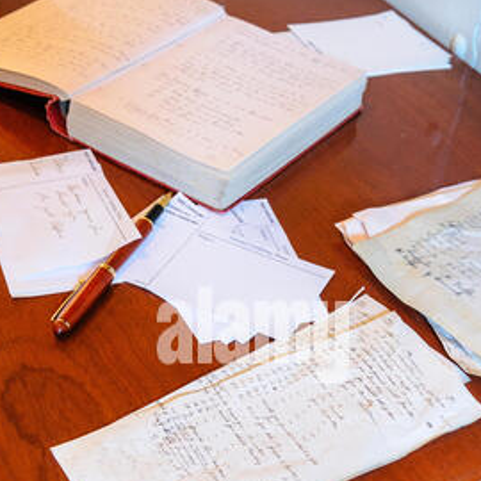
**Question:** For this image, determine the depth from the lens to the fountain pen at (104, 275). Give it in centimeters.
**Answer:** Roughly 95.5 centimeters.

